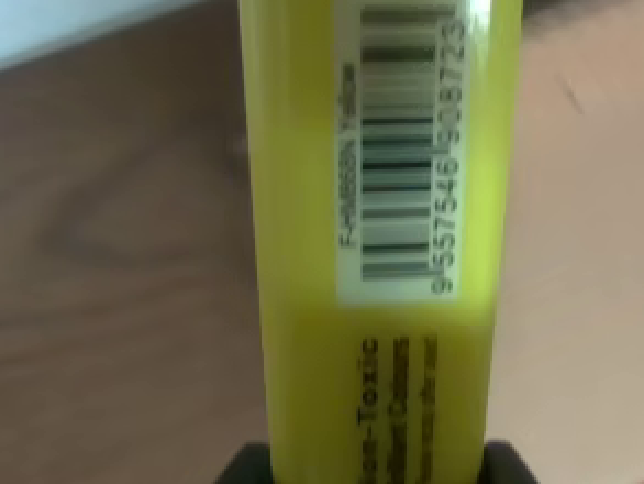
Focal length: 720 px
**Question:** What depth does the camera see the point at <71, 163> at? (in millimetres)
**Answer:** 357

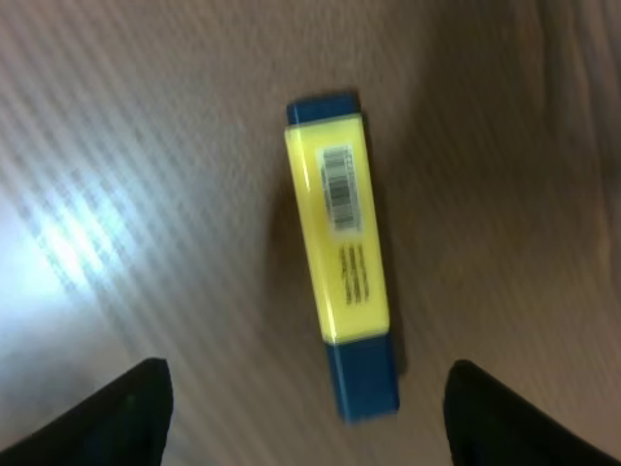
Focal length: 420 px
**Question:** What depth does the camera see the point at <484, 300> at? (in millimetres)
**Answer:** 169

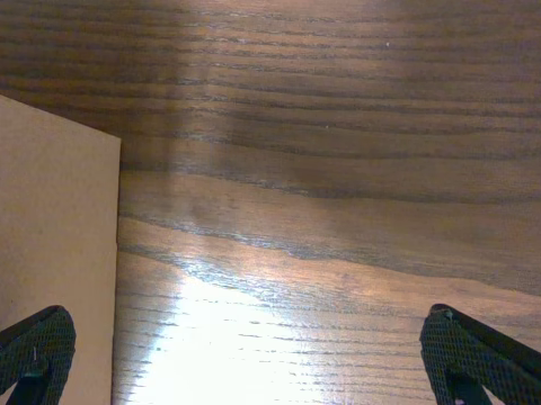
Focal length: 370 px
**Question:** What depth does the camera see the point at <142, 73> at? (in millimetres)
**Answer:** 155

